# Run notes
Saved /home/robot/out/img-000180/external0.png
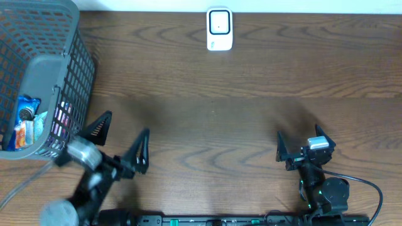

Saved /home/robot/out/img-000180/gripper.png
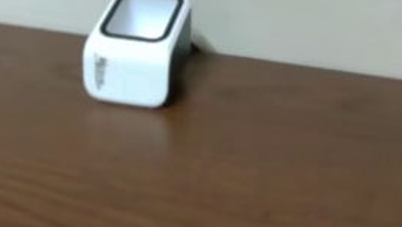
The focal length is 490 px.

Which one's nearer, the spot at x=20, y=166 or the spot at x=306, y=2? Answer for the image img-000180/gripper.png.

the spot at x=20, y=166

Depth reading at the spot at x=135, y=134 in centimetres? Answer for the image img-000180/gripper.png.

45.3 centimetres

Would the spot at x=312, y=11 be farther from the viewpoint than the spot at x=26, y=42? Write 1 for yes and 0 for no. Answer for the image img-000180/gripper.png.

0

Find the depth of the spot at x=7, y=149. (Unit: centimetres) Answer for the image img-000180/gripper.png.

43.4 centimetres

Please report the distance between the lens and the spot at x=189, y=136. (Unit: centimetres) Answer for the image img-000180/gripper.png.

44.9 centimetres

